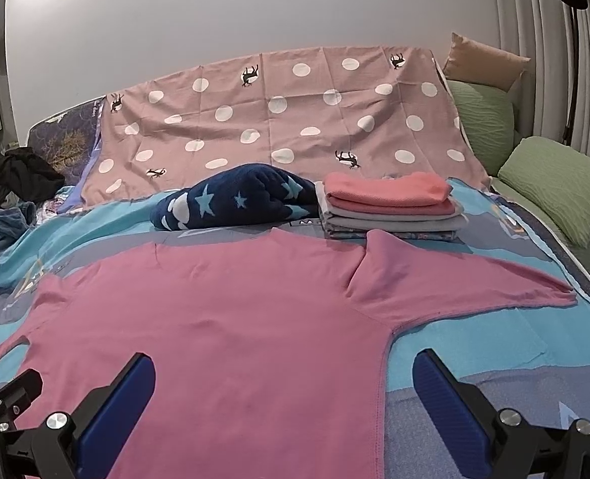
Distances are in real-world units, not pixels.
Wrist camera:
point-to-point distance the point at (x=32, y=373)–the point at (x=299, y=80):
47.2 in
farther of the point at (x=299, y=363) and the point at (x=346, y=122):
the point at (x=346, y=122)
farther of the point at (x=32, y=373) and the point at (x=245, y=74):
the point at (x=245, y=74)
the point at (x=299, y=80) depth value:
42.7 in
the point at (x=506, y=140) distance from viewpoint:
42.9 in
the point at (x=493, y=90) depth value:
41.7 in
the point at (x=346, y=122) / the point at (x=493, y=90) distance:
29.7 in
